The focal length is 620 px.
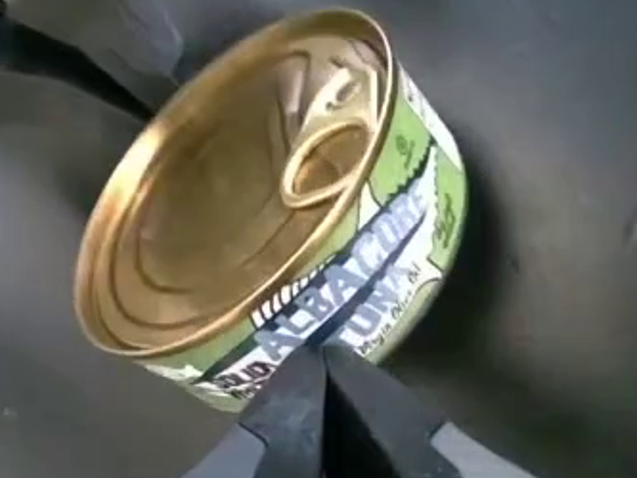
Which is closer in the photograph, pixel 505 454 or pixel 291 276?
pixel 291 276

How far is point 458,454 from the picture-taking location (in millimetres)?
67

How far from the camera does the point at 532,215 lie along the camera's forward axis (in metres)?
0.148

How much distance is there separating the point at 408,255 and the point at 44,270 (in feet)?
0.498

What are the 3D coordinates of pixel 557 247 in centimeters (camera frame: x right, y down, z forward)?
(5.3, 0.2, 14.4)

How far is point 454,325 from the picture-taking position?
0.497 ft

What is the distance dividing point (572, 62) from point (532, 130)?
1.7cm

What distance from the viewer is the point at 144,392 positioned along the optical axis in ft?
0.625

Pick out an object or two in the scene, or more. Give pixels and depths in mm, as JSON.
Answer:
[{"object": "green side wall", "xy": [360, 291], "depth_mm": 115}]

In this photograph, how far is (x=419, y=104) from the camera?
0.125 m

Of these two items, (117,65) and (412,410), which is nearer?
(412,410)

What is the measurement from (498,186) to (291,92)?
5.3 cm

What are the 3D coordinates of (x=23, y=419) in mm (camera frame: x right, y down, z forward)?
(-106, 65, 214)

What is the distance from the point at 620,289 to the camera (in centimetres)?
13.8

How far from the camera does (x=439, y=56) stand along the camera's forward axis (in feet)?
0.533

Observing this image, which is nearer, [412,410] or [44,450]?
[412,410]

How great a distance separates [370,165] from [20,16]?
9.3cm

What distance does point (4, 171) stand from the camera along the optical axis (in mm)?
234
